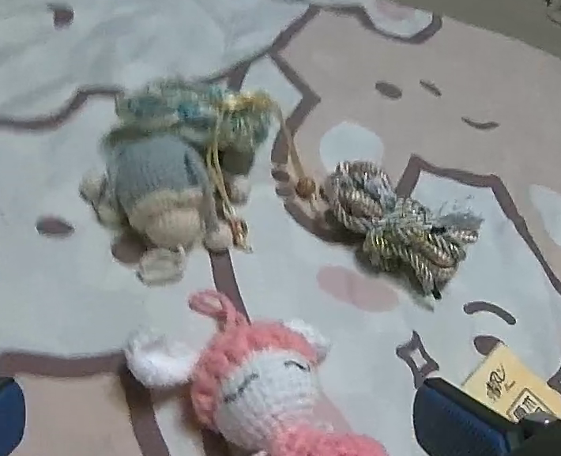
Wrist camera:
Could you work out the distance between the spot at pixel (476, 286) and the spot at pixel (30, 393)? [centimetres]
26.4
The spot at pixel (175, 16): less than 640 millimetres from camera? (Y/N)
Y
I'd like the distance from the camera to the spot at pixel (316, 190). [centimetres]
37.1
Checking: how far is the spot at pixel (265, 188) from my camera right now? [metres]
0.362
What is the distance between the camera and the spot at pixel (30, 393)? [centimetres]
23.5
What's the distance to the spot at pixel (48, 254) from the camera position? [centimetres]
29.1
